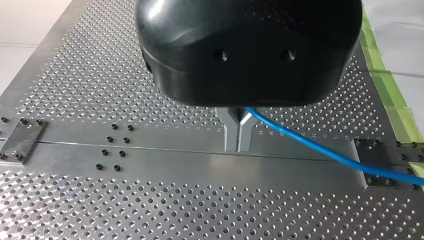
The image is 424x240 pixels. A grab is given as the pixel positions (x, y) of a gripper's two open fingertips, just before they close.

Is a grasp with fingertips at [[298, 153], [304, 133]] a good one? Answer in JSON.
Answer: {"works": true}

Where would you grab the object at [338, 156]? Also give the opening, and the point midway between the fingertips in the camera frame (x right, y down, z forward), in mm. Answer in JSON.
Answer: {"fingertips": [[308, 159], [317, 139]], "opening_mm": 50, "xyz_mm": [175, 35, 544]}

